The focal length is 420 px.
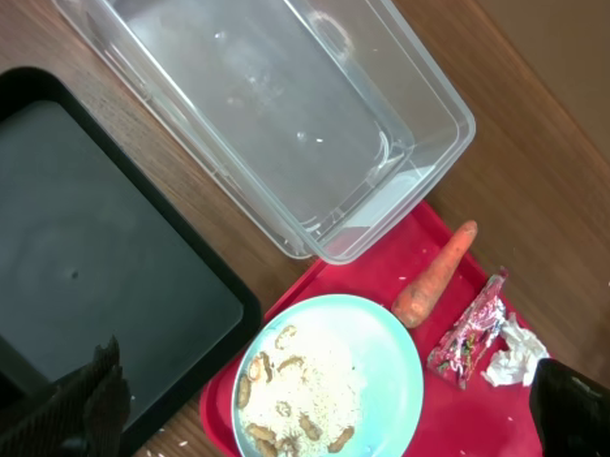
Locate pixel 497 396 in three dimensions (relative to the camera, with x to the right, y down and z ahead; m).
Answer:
(0.214, 0.187, 0.454)

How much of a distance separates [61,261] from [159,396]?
134 mm

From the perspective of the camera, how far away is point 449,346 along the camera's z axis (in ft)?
1.423

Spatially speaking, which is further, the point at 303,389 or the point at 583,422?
the point at 303,389

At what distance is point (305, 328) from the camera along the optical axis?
1.280 ft

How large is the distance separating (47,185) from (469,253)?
0.412m

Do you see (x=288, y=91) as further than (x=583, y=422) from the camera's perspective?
Yes

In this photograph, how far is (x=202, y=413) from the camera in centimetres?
35.4

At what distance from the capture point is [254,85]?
0.406 metres

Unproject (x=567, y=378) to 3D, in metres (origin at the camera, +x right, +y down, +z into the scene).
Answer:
(0.051, 0.029, 0.079)

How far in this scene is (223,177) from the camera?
15.29 inches

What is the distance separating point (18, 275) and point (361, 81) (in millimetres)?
348

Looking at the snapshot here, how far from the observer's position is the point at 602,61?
1.497 ft

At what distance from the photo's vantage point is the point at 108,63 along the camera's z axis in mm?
368

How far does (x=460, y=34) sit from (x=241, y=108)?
285 mm

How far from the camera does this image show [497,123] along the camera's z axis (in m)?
0.494

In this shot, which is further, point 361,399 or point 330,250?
point 361,399

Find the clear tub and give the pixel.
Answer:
(276, 113)
